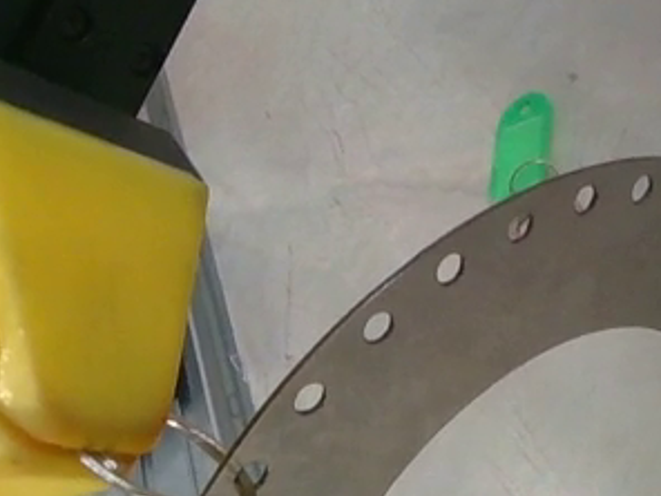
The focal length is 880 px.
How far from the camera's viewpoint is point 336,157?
0.379 metres

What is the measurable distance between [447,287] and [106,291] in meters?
0.045

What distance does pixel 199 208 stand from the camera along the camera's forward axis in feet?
0.347

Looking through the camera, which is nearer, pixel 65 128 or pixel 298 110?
pixel 65 128

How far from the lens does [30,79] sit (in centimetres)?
11.1

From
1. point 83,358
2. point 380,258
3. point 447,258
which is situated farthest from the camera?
point 380,258

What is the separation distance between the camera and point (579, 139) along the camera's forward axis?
0.289 meters

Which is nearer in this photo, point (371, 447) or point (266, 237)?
point (371, 447)

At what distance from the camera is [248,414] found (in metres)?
0.353

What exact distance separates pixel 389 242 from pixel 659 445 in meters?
0.134

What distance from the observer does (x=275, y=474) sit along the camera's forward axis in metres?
0.110

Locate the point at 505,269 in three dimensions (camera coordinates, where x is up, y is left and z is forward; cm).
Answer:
(-0.3, -2.4, 11.9)

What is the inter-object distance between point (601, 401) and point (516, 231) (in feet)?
0.480

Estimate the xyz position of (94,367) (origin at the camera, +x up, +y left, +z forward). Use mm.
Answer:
(-12, 24, 90)

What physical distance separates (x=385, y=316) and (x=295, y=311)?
247mm

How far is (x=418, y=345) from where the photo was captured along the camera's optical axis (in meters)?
0.116

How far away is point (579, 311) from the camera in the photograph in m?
0.132

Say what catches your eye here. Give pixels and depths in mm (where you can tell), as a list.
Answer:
- keyring [563, 273]
- green key [521, 148]: 299 mm
